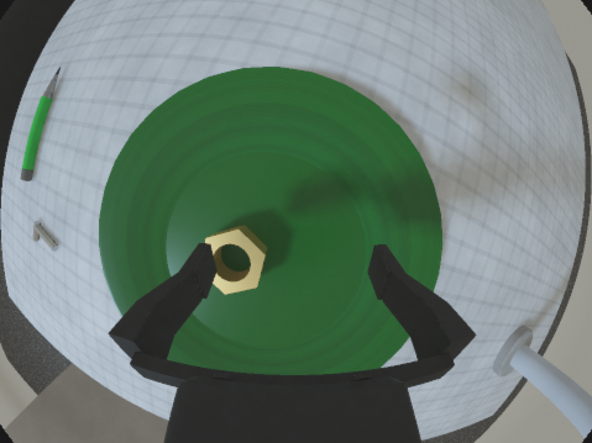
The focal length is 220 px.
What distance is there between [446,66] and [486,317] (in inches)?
11.13

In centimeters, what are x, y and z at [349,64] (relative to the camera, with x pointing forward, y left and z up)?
(14.5, -4.2, 12.5)

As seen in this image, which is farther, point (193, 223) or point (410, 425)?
point (193, 223)

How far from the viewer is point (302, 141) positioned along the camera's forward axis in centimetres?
14.3

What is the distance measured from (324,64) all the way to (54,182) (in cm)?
29.4

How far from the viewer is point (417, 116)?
0.152 metres

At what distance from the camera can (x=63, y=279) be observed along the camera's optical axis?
5.91 inches

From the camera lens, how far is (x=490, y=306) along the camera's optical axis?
7.08 inches

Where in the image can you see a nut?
[229, 275]

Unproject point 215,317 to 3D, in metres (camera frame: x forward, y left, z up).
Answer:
(0.158, 0.063, -0.076)

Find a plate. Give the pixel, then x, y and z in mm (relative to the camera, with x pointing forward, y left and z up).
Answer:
[293,199], at (151, 2, 15)

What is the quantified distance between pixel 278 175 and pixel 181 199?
0.073m

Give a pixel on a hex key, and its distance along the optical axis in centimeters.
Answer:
(46, 236), 13.7 centimeters

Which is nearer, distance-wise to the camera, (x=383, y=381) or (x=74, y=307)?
(x=383, y=381)

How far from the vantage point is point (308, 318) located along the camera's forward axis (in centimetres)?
16.1

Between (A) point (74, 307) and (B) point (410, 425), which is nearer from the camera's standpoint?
(B) point (410, 425)

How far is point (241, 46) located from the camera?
0.455 ft

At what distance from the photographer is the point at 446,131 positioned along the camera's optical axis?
6.10 inches

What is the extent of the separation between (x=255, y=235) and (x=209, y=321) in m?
0.082

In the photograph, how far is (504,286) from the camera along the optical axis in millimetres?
179
